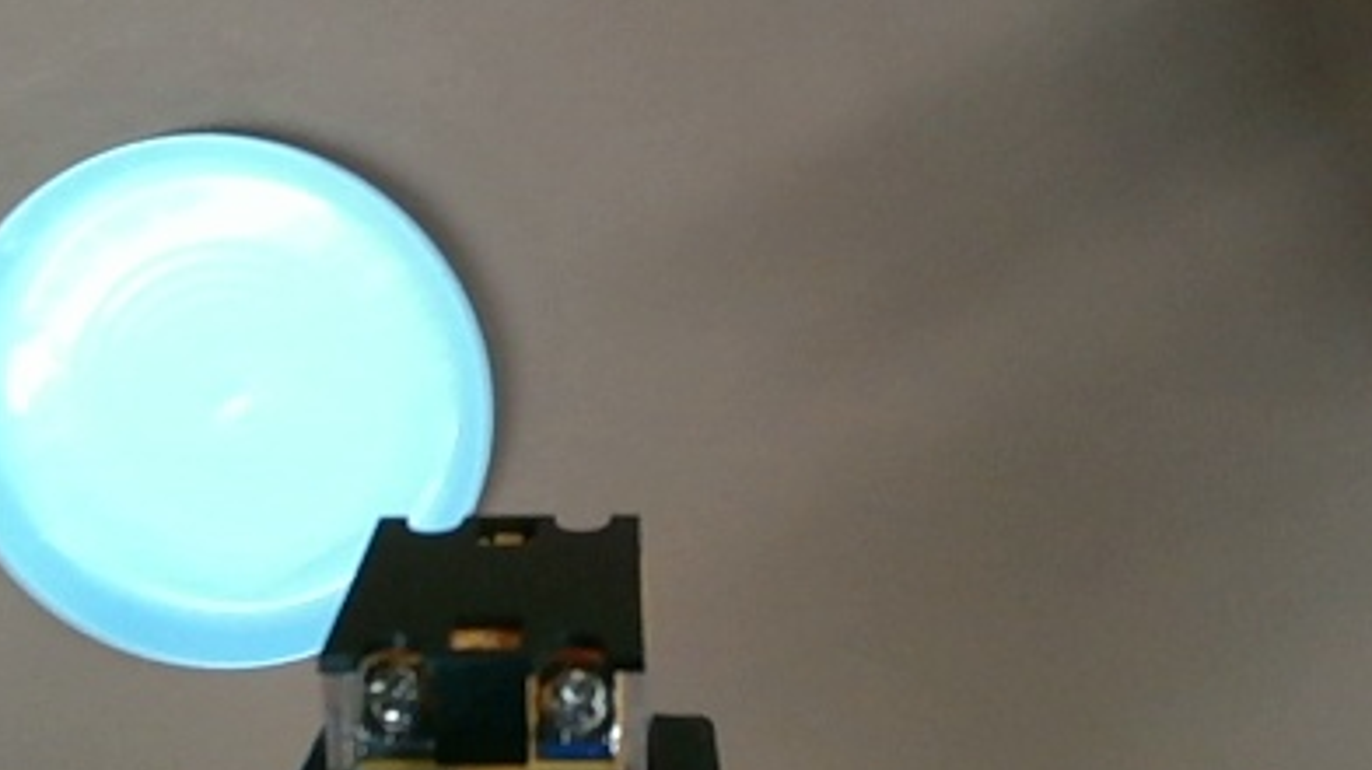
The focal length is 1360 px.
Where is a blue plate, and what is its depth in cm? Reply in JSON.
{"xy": [211, 365], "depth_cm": 46.3}
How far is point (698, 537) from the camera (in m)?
0.48
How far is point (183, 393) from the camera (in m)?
0.47
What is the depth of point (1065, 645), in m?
0.49
